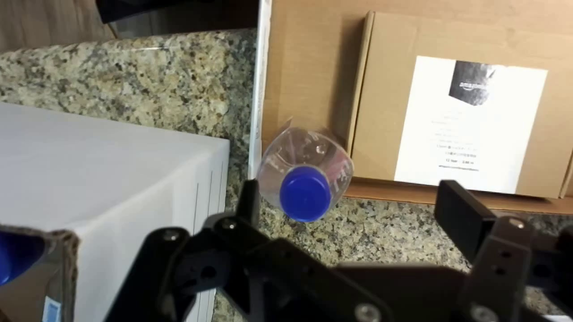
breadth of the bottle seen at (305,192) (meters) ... 0.062
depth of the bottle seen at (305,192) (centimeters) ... 18.9
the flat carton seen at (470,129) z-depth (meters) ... 0.331
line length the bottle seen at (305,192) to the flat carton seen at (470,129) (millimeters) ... 229
